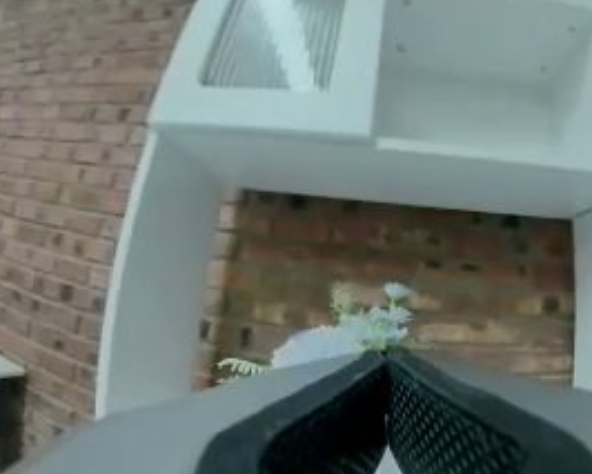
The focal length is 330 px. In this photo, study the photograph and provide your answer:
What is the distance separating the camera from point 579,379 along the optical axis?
0.446 metres

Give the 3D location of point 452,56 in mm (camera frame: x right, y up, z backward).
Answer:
(303, 358, -555)

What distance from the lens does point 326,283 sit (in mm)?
666

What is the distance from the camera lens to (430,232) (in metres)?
0.637

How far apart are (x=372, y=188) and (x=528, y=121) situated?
1.278 feet

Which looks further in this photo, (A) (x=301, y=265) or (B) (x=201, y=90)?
(A) (x=301, y=265)

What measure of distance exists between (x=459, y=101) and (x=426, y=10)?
210 millimetres

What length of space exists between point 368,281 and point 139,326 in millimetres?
404

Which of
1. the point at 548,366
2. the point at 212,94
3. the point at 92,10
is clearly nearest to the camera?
the point at 212,94

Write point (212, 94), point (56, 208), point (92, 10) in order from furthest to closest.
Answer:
1. point (92, 10)
2. point (56, 208)
3. point (212, 94)

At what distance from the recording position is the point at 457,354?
1.934ft

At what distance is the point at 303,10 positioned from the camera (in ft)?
1.404

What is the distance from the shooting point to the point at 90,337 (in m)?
0.769

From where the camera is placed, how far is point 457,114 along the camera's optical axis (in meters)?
0.591

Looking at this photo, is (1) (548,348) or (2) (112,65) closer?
(1) (548,348)

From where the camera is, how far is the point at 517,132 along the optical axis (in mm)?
560

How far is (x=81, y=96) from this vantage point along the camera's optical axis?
2.948ft

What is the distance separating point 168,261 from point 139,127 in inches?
19.57

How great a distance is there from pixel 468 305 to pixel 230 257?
1.610 feet

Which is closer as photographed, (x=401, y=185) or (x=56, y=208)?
(x=401, y=185)

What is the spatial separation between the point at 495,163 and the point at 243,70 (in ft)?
1.160

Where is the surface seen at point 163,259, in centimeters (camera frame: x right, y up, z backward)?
(-19.2, -3.4, -49.3)

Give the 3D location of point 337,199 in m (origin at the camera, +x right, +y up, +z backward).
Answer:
(0.084, 0.077, -0.686)
